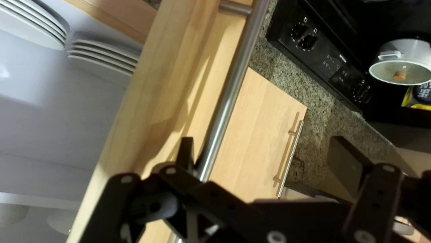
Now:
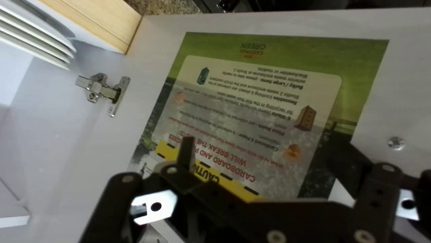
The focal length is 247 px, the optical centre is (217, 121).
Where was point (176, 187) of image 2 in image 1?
on the gripper
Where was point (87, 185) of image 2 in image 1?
hidden
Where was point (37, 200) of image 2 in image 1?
hidden
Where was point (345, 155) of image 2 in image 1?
on the gripper
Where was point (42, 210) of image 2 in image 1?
hidden
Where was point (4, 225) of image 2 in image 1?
hidden
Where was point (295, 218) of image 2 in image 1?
on the gripper
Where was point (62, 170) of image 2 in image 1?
hidden
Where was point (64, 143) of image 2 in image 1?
hidden
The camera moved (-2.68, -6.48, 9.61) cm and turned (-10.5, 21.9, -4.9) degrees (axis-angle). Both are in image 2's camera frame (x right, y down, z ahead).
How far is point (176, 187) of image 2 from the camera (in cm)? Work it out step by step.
Match in image 1: it moves with the camera, so can't triangulate
Depth by eye ≈ 10.2 cm
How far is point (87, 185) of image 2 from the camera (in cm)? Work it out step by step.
Match in image 1: hidden, so can't triangulate
Depth by eye ≈ 33.9 cm
